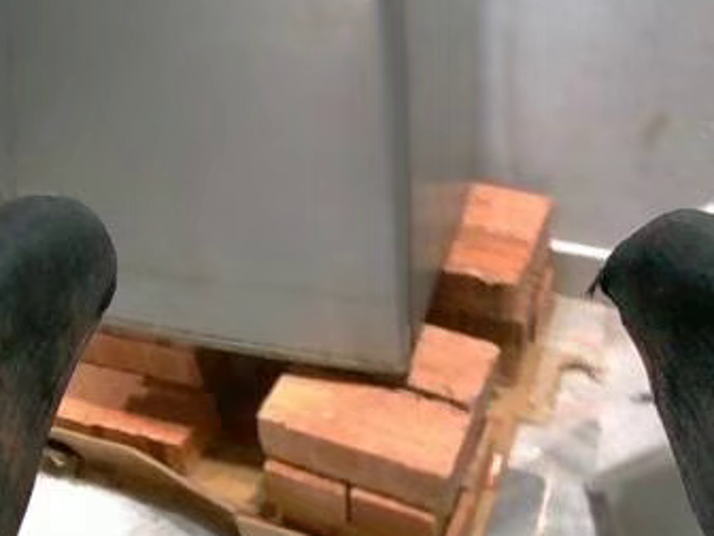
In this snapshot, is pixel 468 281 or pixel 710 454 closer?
pixel 710 454

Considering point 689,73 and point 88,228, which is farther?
point 689,73

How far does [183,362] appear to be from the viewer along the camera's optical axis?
3.426ft

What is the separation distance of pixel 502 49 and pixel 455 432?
1.567 feet

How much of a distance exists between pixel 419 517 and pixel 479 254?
1.048 feet

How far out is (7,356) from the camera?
73 millimetres

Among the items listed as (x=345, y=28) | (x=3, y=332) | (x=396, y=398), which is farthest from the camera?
(x=396, y=398)

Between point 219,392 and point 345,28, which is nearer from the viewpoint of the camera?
point 345,28

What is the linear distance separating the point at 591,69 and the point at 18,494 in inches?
40.28

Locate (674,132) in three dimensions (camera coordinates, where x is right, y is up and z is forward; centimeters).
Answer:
(37.8, 16.3, 103.5)

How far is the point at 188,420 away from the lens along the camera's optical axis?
3.382ft

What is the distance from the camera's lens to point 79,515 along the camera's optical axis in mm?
1009

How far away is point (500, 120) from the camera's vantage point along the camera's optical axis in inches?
43.35

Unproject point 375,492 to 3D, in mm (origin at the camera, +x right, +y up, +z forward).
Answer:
(16, -220, 860)

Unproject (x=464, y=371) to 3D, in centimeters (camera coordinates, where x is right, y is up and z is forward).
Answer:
(10.8, -10.4, 89.1)

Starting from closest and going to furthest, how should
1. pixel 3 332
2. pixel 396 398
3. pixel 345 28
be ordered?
pixel 3 332, pixel 345 28, pixel 396 398

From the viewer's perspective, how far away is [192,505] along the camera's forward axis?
1001 millimetres

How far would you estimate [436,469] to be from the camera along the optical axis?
0.81 metres

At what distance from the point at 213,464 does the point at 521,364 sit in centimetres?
39.7

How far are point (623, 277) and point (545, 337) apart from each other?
1109 millimetres

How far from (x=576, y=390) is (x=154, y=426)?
0.53 metres

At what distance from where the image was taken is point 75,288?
3.56 inches

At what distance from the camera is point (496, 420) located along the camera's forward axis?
106.1cm
